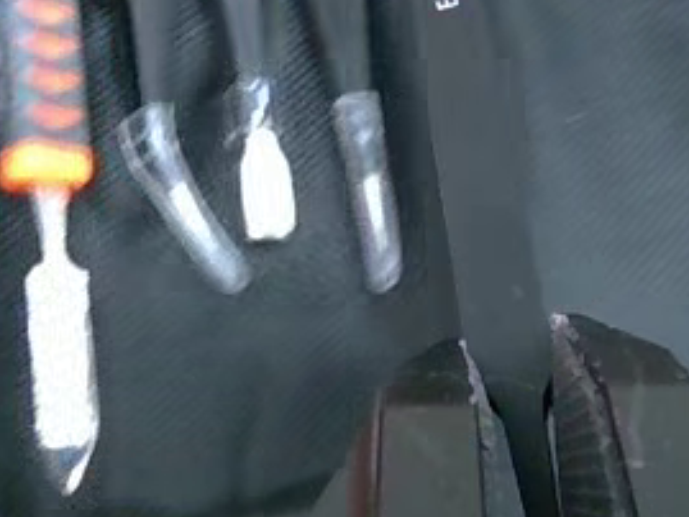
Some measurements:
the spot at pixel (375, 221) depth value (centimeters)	12.5
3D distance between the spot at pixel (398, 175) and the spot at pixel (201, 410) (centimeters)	3.8
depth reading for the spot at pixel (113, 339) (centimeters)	12.1
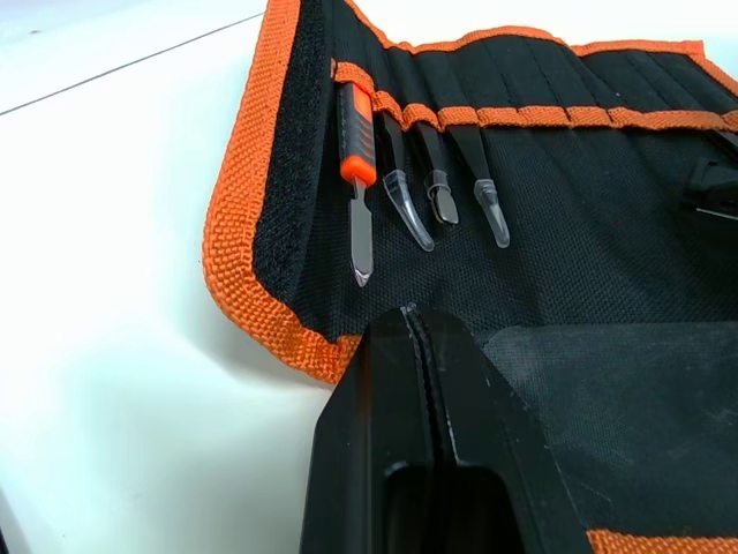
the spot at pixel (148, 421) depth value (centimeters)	8.9
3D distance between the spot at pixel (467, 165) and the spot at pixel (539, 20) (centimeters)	13.3
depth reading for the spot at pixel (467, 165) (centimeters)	14.0
